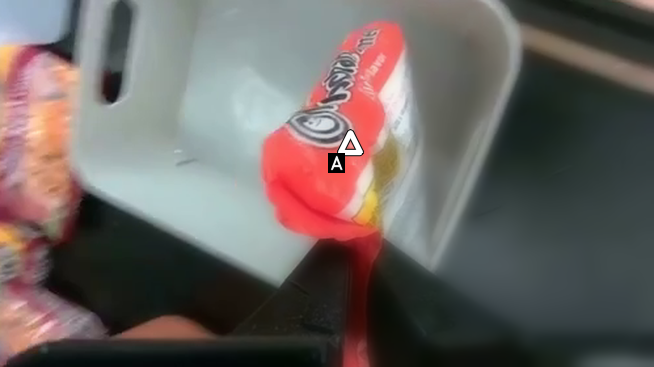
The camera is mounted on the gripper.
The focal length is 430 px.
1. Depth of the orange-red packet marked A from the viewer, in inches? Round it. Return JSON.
{"result_in": 3}
